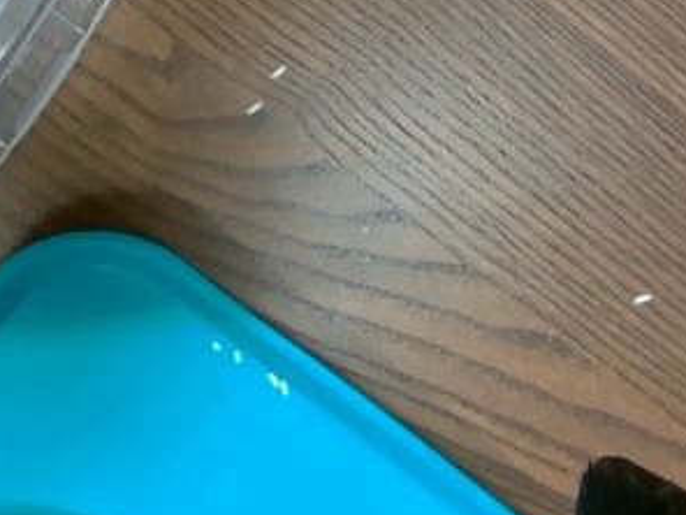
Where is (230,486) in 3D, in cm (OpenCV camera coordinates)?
(-4.3, 8.6, 28.6)

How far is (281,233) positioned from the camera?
10.74 inches

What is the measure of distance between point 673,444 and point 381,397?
0.392ft

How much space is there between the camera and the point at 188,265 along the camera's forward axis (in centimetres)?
26.1

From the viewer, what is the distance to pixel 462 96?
0.275 m

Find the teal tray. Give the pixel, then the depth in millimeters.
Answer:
(358, 495), 297 millimeters

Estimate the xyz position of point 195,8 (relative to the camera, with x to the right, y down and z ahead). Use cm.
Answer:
(-5.0, -8.5, 25.0)

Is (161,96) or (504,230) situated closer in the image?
(161,96)

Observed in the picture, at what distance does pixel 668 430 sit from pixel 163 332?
0.661ft

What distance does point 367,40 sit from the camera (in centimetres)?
26.4

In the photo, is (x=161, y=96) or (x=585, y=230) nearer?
(x=161, y=96)

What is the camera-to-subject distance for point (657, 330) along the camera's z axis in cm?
31.0

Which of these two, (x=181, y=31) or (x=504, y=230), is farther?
(x=504, y=230)

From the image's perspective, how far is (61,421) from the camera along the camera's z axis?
0.877ft

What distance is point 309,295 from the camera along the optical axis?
0.280 metres

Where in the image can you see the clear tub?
(10, 103)

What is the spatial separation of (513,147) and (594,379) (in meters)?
0.097

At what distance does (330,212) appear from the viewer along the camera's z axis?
275 mm
